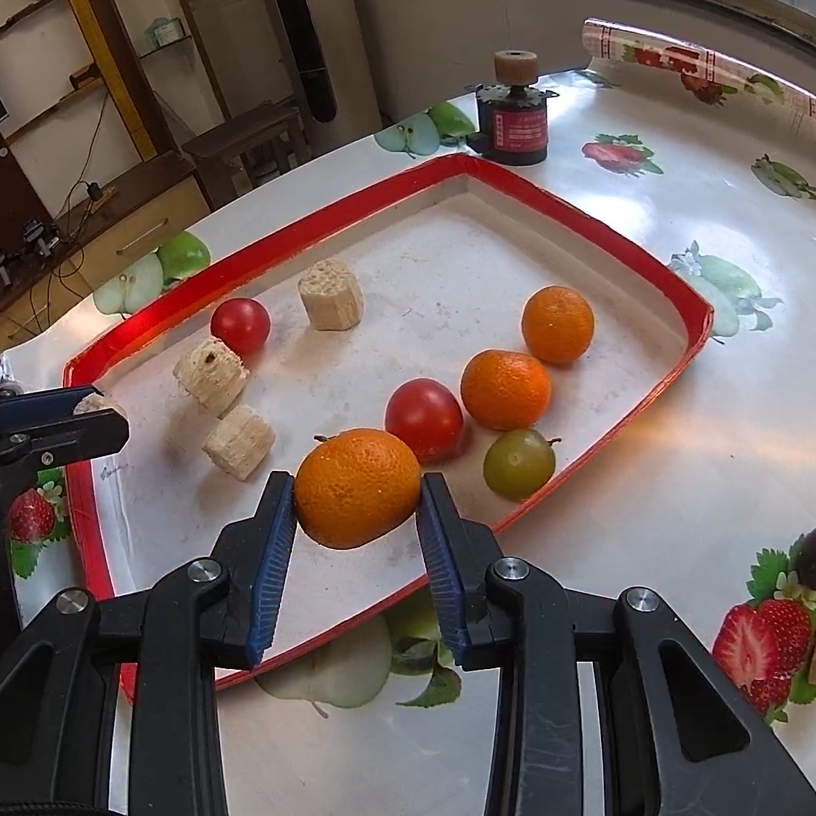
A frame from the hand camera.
[request] Where is the orange at pixel 355,487 relative to the green fruit at pixel 522,461 in the image, left or right?
[reply] left
[request] Moving the beige chunk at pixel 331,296 so it sits at the orange at pixel 355,487: farther from the camera, or closer to the camera?
[reply] closer
[request] In image coordinates, must the orange at pixel 355,487 move up or down to reach the beige chunk?
[reply] up
[request] Is the beige chunk too big across to fit between gripper fingers set to 6.6 centimeters?
[reply] no
